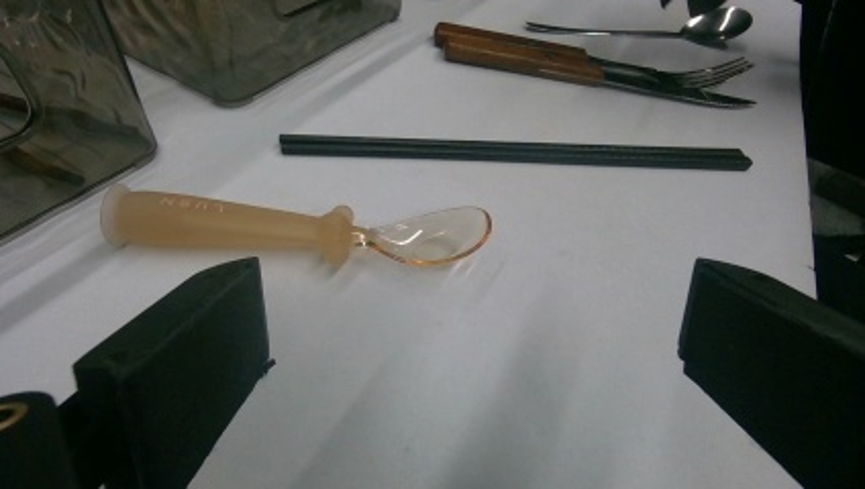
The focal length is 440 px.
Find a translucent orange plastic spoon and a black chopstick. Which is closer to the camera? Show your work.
Translucent orange plastic spoon: pixel (147, 219), depth ~ 14.3 cm
Black chopstick: pixel (553, 153), depth ~ 21.2 cm
Depths: 14.3 < 21.2
Answer: translucent orange plastic spoon
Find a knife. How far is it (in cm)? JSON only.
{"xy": [541, 62], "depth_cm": 26.0}
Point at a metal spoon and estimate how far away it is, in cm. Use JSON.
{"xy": [713, 27], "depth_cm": 33.1}
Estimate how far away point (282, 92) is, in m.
0.221
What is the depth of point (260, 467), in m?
0.112
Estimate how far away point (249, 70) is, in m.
0.202
